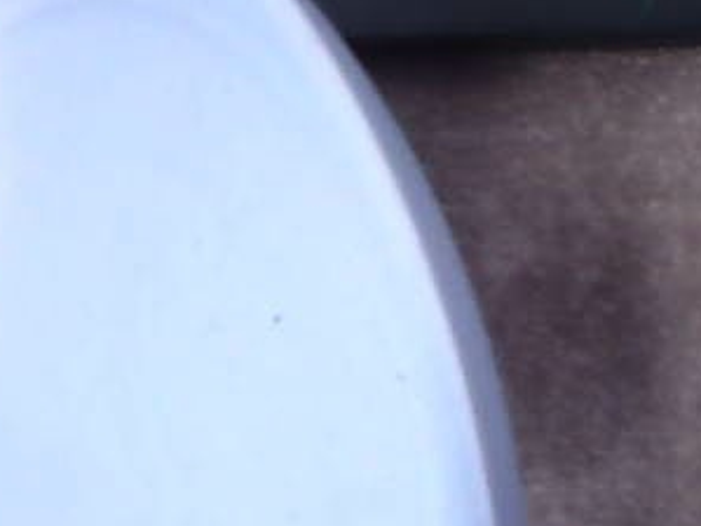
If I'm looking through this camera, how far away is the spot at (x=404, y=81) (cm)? 21.5
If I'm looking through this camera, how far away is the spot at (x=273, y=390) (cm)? 14.3
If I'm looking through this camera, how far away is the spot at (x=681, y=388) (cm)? 17.5
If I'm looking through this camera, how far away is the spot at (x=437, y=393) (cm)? 9.2
